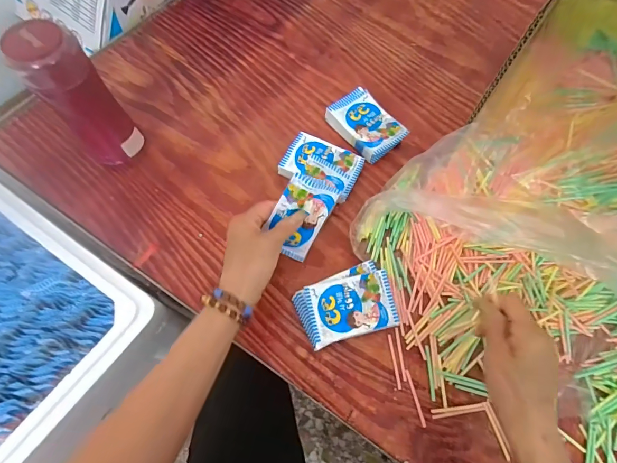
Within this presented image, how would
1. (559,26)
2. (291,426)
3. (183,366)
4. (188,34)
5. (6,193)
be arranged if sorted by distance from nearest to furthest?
(183,366)
(559,26)
(6,193)
(291,426)
(188,34)

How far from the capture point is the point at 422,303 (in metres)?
0.445

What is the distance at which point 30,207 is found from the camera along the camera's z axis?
0.505 metres

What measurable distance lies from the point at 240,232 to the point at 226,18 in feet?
1.531

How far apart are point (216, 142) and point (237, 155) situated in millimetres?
40

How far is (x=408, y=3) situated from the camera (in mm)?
673

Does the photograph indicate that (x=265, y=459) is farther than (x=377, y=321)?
Yes

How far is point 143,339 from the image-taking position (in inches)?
17.67

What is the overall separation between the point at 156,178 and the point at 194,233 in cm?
10.6

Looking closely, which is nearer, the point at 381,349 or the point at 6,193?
the point at 381,349

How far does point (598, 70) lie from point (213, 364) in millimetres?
580

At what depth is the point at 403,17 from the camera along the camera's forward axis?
66.1 centimetres

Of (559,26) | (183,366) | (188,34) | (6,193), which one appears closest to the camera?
(183,366)

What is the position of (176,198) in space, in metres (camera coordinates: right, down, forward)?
(-0.181, -0.046, 0.522)

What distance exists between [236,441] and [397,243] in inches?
14.97

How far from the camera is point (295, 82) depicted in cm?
60.1

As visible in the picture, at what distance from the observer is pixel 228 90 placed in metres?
0.594

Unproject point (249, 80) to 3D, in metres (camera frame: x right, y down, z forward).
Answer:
(-0.094, -0.248, 0.605)

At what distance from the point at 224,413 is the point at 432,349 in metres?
0.337

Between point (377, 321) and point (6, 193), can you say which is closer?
point (377, 321)

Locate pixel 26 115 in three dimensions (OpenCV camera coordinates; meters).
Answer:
(-0.415, -0.172, 0.579)

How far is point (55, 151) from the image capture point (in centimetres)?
56.2

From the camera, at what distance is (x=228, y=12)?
2.166 feet
